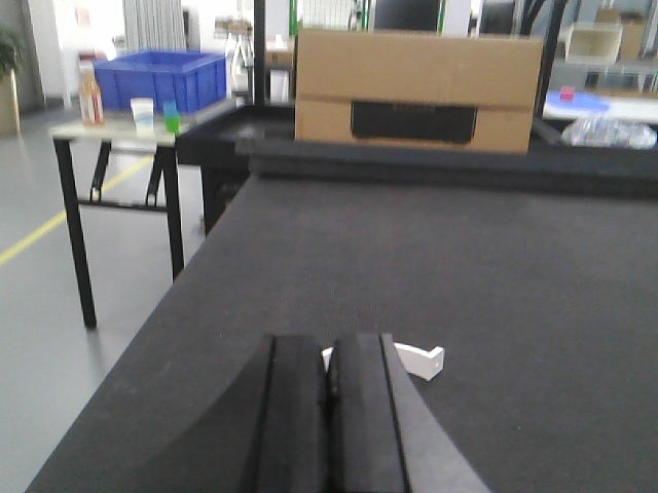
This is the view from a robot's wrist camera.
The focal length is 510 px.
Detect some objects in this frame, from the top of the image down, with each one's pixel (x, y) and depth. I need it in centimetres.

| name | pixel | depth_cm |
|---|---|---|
| brown cardboard box | [496, 78] | 98.7 |
| blue plastic crate | [195, 80] | 180.0 |
| orange bottle | [89, 96] | 162.8 |
| white cup | [142, 108] | 163.6 |
| small side table | [166, 164] | 159.6 |
| white plastic part | [417, 362] | 48.5 |

